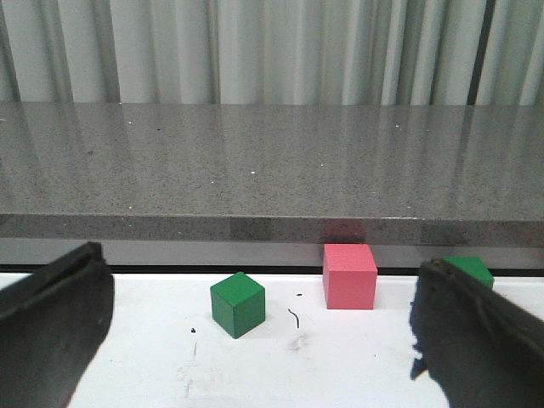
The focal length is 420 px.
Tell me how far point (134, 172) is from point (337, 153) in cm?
36.5

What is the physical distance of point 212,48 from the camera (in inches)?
44.78

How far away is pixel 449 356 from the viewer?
8.5 cm

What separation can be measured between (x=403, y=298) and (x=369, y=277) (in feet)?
0.26

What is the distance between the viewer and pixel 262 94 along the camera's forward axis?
117.9cm

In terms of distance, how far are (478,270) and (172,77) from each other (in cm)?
91.0

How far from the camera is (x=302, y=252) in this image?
0.59m

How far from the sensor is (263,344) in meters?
0.48

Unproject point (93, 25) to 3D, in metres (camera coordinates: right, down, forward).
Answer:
(-0.470, -0.417, 1.101)

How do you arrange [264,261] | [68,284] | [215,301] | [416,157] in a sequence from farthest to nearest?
[416,157] → [264,261] → [215,301] → [68,284]

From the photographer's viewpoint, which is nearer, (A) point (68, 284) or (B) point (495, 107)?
(A) point (68, 284)

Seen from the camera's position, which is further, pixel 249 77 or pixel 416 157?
pixel 249 77

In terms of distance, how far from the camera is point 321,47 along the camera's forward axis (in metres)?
1.11

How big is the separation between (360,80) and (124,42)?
0.63 meters

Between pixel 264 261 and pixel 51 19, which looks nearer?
pixel 264 261

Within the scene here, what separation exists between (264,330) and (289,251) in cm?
12.3

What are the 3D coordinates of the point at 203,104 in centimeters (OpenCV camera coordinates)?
(-19.1, -22.4, 115.5)

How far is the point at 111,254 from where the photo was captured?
0.60 metres

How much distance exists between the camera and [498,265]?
588 mm

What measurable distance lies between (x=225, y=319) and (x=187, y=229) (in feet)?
0.47

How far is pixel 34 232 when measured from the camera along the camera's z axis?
588 millimetres

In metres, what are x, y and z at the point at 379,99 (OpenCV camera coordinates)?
(0.296, -0.236, 1.159)

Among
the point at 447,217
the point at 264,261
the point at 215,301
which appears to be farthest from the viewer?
the point at 264,261
